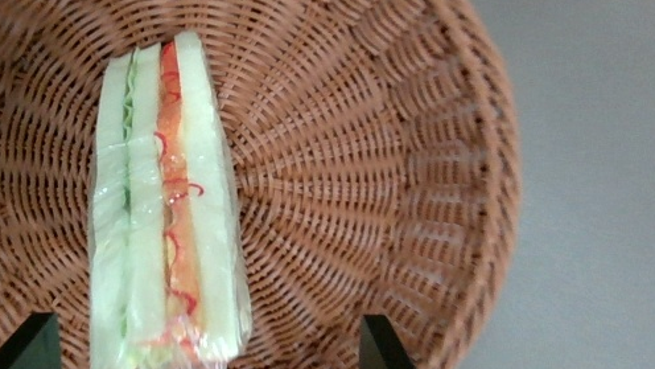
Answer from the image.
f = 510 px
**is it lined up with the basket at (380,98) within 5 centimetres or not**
no

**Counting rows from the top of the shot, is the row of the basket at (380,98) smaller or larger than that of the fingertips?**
smaller

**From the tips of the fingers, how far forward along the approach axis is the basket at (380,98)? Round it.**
around 11 centimetres

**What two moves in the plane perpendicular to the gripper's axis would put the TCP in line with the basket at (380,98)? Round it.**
right 8 centimetres; up 7 centimetres

